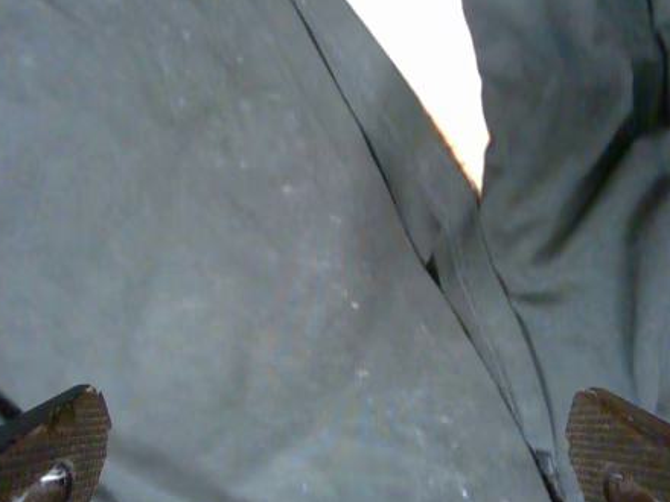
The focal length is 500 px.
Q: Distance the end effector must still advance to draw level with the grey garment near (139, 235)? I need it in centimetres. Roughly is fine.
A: 19 centimetres from the fingertips.
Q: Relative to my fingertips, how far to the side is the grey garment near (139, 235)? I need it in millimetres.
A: Estimate: 116 millimetres left.
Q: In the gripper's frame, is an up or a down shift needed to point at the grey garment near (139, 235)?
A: Move down.
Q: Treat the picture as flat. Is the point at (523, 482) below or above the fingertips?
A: The point at (523, 482) appears below the fingertips in the picture.
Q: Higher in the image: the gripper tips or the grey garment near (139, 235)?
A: In the image, the grey garment near (139, 235) appears higher than the gripper tips.
